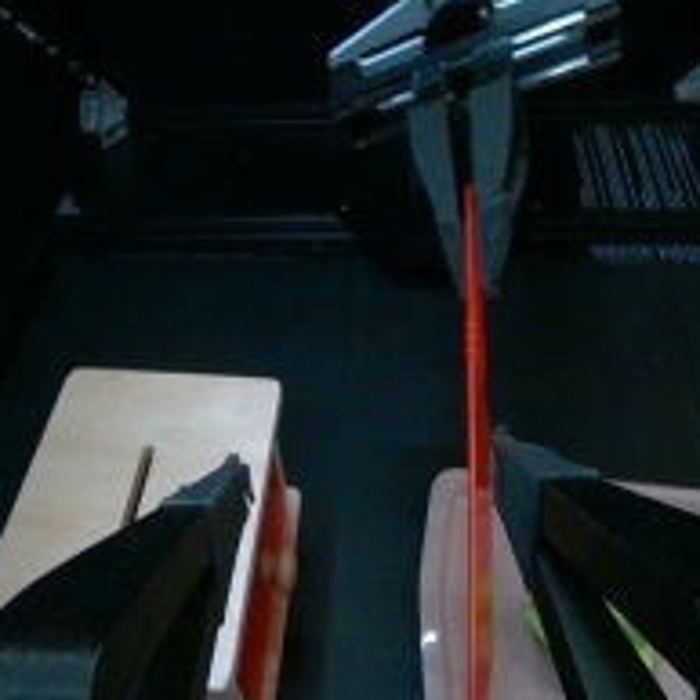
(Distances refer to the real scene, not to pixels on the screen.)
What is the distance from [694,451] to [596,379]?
0.089 metres

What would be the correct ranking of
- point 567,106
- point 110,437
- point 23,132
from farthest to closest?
point 567,106 > point 23,132 > point 110,437

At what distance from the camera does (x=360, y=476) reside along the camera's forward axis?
1.535 feet

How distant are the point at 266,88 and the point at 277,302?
0.288 metres

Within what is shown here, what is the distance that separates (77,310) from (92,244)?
76 mm

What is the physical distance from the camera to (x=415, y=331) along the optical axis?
1.814ft

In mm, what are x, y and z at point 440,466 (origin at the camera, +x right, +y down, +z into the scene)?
(75, 73, 471)

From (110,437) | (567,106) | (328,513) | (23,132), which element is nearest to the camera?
(110,437)

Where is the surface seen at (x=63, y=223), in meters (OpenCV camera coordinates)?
(-0.324, -0.108, 0.641)

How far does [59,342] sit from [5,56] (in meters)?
0.223

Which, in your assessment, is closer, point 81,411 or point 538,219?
point 81,411

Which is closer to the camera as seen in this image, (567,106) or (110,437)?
(110,437)

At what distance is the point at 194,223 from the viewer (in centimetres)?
63.8

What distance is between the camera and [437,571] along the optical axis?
16.32 inches

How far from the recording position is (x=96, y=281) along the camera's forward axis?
0.611m

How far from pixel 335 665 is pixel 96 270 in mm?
423

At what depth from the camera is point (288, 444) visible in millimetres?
488

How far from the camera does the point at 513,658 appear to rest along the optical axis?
0.384 metres

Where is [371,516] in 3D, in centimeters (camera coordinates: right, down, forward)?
(1.7, 10.0, 44.9)

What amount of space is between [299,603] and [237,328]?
0.231 m

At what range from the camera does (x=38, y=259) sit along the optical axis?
1.996 feet

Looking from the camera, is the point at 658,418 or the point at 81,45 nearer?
the point at 658,418

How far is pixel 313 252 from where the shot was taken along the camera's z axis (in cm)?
62.1
